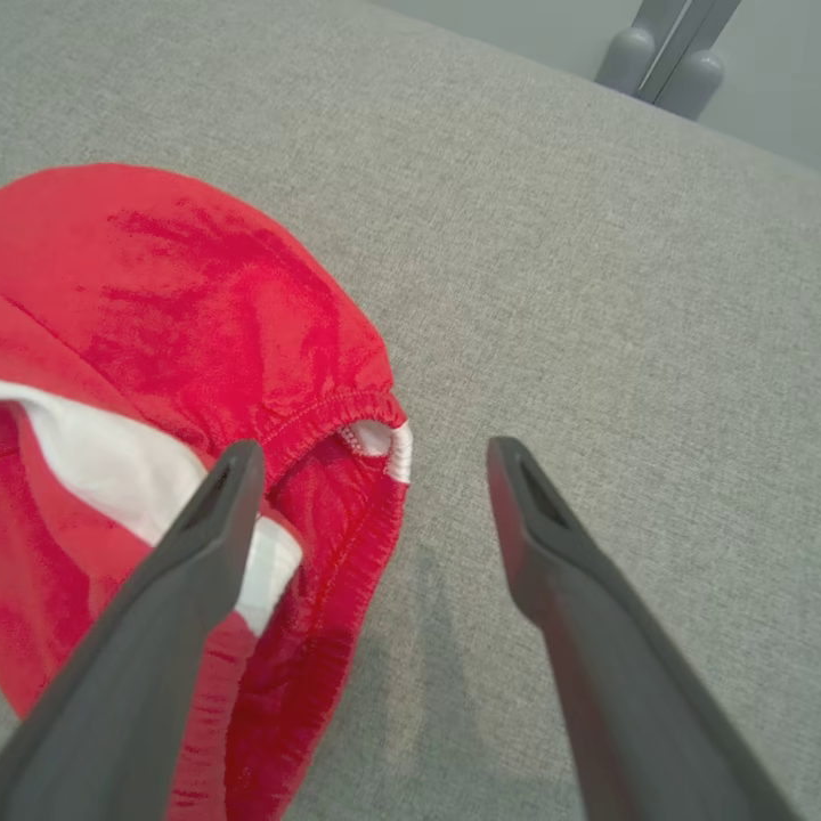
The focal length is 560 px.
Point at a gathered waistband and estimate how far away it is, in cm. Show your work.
Pixel: (324, 413)
Edges: (259, 438), (412, 437)
Apparent size = sqrt((412 - 259)^2 + (438 - 437)^2) = 153 px
Physical size: about 4.9 cm
Distance from the camera = focal length * physical size / apparent size = 560 * 4.9 / 153 = 17.9 cm
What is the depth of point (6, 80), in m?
0.27
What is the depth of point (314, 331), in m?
0.20
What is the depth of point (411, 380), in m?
0.22
